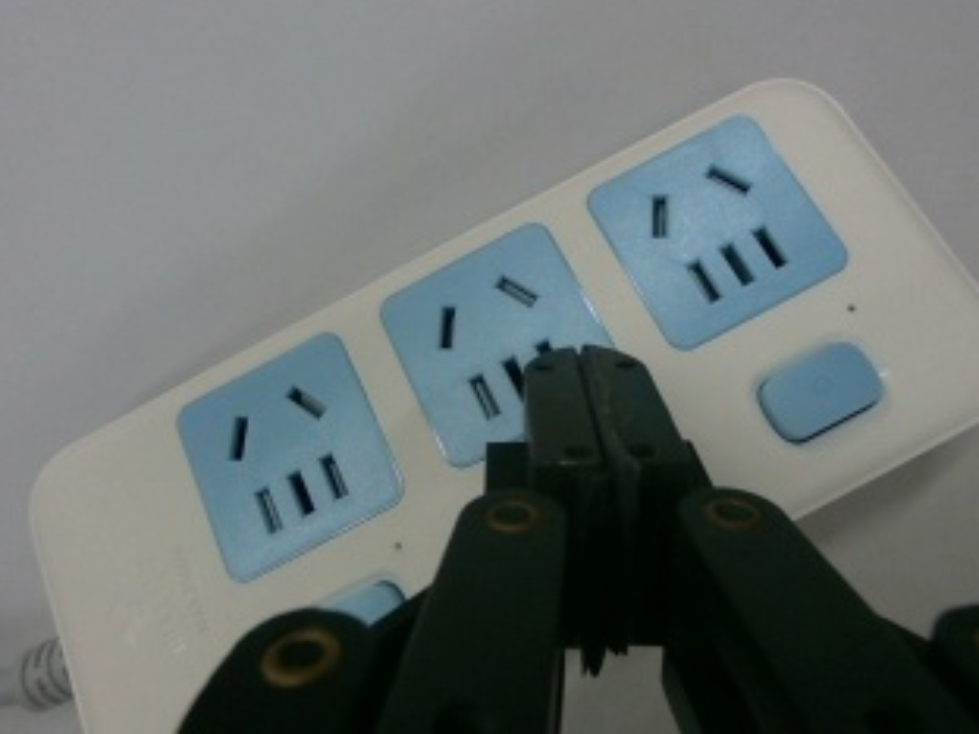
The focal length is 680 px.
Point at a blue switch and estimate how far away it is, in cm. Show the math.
Position in the image: (820, 393)
Edge pixels: (766, 417), (870, 365)
Apparent size = sqrt((870 - 766)^2 + (417 - 365)^2) = 116 px
Physical size ≈ 1.9 cm
Depth = focal length * physical size / apparent size = 680 * 1.9 / 116 = 11.1 cm
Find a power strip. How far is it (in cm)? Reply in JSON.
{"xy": [864, 218], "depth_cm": 12.0}
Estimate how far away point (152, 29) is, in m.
0.19
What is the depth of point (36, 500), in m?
0.13
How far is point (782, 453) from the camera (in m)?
0.11
